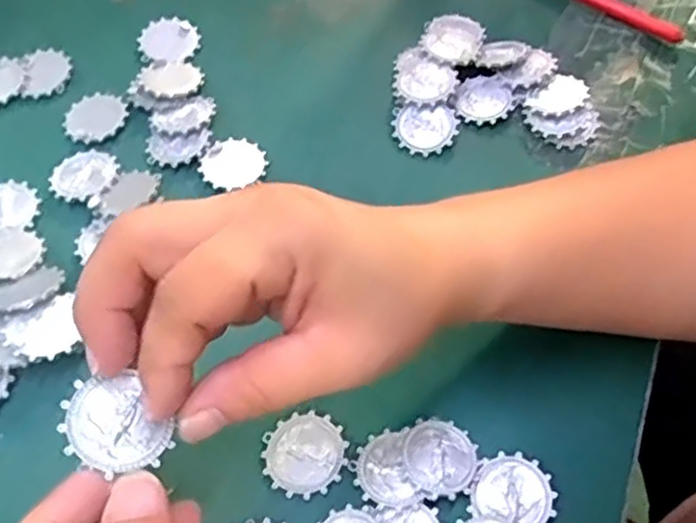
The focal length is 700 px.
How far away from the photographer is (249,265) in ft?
0.658

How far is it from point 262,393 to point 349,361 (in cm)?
2.9

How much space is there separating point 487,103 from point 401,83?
4.8cm

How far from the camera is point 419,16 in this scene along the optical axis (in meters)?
0.418

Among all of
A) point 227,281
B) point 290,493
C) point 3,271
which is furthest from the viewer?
point 3,271

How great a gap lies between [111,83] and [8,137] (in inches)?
2.38

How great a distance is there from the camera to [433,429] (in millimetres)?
287

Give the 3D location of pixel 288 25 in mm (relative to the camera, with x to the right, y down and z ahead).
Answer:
(-35, -139, 415)

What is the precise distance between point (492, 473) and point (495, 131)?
0.181 m

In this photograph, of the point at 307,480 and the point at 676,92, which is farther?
the point at 676,92

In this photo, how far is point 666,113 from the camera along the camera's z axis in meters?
0.378

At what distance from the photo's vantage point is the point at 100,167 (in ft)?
1.186

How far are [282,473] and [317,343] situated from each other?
9.5cm

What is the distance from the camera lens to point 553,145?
36.6 centimetres

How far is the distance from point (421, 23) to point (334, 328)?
0.263 m

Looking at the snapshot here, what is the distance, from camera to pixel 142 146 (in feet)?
1.212

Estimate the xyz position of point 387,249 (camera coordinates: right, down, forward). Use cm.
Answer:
(1.2, -0.4, 21.6)

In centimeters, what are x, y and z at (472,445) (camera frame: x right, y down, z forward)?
(5.2, 7.6, 28.7)

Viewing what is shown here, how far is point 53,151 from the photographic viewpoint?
1.214 ft

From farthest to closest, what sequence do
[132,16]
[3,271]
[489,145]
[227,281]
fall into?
[132,16] > [489,145] > [3,271] > [227,281]

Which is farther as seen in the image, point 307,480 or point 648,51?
point 648,51

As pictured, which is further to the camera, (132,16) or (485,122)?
(132,16)

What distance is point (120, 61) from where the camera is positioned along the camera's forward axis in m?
0.400
